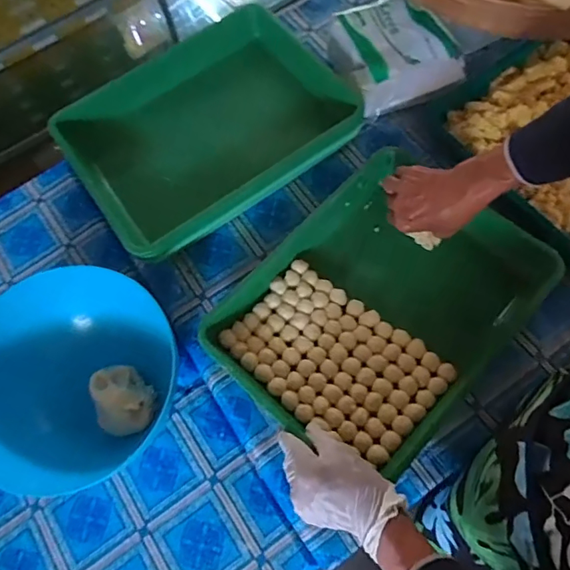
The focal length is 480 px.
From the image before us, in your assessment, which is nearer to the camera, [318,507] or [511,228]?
[318,507]

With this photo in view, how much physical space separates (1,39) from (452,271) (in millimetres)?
1224

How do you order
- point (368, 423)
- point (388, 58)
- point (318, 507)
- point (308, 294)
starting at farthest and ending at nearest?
point (388, 58) > point (308, 294) > point (368, 423) > point (318, 507)

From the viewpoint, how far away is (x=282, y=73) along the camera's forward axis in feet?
2.253

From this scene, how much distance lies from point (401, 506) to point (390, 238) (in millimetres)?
320

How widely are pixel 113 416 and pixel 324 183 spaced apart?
398mm

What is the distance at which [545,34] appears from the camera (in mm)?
572

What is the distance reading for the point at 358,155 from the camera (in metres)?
0.677

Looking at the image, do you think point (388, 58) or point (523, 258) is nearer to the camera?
point (523, 258)

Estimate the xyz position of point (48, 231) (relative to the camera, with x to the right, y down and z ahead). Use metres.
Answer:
(-0.345, -0.079, 0.716)

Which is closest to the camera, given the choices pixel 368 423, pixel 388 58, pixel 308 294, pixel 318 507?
pixel 318 507

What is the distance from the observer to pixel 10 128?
1297mm

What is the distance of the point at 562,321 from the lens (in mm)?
549

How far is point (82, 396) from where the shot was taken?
60.2 centimetres

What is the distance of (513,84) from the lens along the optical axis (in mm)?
642

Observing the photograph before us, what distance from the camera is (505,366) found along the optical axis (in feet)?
1.786

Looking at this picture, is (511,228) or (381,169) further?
(381,169)

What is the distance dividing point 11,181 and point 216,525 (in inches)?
45.55

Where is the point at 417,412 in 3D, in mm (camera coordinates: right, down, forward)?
(145, 139, 525)

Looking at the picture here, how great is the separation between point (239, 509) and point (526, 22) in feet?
2.151

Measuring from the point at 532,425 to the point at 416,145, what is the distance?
40.9 cm

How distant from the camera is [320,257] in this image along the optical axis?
0.611m

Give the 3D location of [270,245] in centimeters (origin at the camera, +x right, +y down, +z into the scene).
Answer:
(-1.9, -5.2, 63.7)
